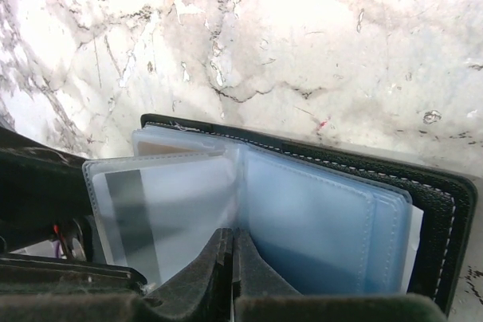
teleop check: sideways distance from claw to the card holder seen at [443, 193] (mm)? right 53
